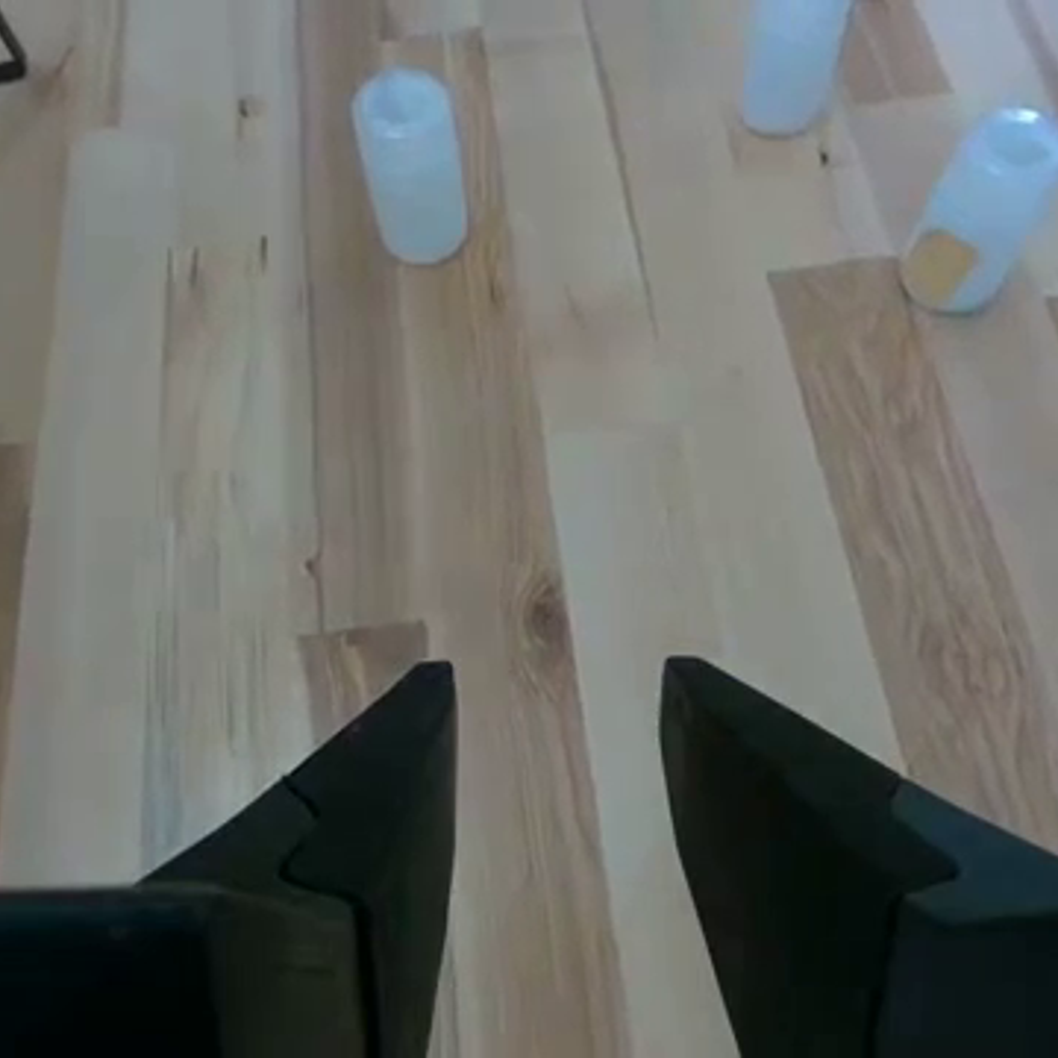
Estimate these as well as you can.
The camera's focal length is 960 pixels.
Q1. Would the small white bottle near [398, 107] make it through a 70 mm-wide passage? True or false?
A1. True

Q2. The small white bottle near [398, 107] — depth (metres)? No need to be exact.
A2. Maybe 0.30 m.

